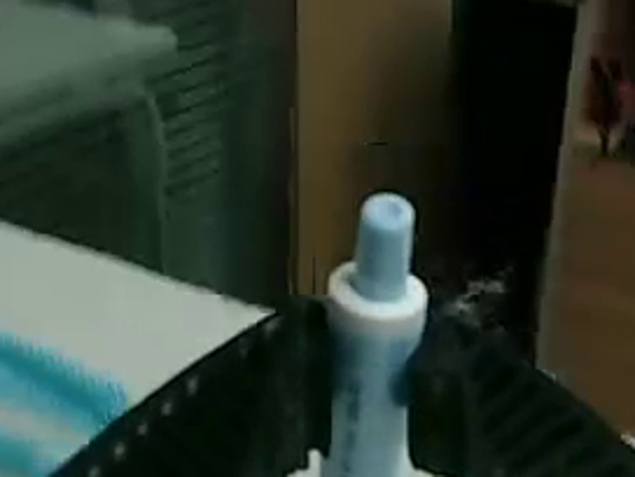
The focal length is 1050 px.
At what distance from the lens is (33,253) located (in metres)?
0.646

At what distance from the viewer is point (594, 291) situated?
1.521 metres

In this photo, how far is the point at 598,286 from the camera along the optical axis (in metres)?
1.513

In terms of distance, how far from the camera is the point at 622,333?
152.5 cm

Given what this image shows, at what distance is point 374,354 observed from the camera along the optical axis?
0.126 metres

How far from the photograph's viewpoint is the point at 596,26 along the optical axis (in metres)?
1.427

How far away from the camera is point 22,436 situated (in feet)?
1.644

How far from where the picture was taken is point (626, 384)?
1.557m

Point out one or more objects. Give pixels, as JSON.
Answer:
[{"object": "pale blue pen", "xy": [363, 440]}]
